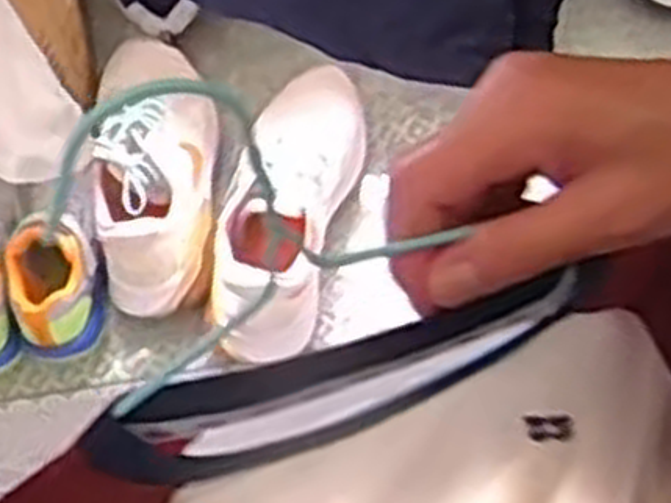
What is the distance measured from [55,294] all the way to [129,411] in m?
0.713

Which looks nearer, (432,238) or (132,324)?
(432,238)

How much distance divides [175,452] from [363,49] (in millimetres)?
256

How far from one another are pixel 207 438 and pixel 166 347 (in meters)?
0.738

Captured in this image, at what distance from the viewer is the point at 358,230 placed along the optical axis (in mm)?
1240

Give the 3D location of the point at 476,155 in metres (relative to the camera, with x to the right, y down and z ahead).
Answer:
(0.042, -0.028, 0.369)

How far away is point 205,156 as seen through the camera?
1182 mm

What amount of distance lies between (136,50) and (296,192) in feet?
0.843

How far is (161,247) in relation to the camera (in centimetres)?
108.8

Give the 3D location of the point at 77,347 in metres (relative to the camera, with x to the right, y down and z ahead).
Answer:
(-0.233, 0.087, 1.124)

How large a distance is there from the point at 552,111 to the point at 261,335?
2.405 ft

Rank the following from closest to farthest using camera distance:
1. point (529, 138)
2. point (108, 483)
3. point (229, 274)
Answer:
point (529, 138) → point (108, 483) → point (229, 274)

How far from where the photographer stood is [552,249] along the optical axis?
37.6 cm

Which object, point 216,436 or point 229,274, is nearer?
point 216,436

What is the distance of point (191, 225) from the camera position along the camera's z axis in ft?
3.675

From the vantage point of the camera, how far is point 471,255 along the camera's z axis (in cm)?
37.8

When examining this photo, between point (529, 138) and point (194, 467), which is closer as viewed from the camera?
point (529, 138)

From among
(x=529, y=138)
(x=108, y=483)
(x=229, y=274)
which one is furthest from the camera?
(x=229, y=274)

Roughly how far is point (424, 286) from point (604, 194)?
0.060 metres

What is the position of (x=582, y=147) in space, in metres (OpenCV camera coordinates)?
(0.073, -0.031, 0.367)

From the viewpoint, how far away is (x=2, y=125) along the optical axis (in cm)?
50.8

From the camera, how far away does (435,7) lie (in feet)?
1.781

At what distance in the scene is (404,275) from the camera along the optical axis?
382mm
